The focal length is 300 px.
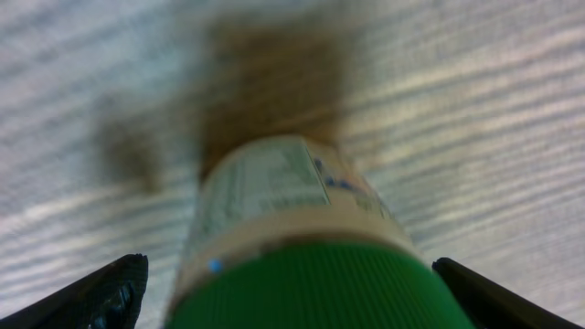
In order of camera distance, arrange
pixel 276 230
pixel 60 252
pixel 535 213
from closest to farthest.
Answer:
pixel 276 230
pixel 60 252
pixel 535 213

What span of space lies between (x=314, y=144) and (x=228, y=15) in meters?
0.051

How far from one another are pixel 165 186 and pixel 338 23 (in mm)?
85

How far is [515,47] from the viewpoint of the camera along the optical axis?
106 mm

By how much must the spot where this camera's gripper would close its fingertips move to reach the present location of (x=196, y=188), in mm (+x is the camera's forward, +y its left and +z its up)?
(19, 36, 25)

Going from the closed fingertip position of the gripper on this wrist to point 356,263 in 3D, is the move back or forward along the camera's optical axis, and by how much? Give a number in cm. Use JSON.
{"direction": "back", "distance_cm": 3.9}

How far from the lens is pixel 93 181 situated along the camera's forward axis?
10.8 cm

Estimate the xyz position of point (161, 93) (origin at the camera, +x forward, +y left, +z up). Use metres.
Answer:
(0.098, 0.043, 0.023)

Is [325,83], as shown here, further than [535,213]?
No

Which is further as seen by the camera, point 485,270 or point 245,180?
point 485,270

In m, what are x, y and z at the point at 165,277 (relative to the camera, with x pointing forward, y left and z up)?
(0.130, 0.055, -0.050)

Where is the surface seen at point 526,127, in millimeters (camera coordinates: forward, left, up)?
(121, -98, 15)

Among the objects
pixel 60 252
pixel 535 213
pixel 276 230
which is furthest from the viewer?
pixel 535 213

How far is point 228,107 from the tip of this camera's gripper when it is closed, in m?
0.059

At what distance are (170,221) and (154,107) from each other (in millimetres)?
46

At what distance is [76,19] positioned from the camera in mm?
87

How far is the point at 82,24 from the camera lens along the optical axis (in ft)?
0.286

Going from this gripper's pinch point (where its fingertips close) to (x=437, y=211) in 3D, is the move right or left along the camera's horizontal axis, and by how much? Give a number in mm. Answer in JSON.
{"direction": "right", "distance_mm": 67}

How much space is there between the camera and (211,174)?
11.0 centimetres

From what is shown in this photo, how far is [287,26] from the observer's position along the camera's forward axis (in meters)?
0.094

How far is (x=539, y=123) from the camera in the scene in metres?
0.121

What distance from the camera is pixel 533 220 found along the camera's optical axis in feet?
0.471

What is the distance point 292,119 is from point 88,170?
0.249ft

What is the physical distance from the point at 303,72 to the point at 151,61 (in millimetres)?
49

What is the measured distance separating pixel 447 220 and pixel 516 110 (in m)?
0.055

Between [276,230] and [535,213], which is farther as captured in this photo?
[535,213]

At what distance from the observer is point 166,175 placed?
110 millimetres
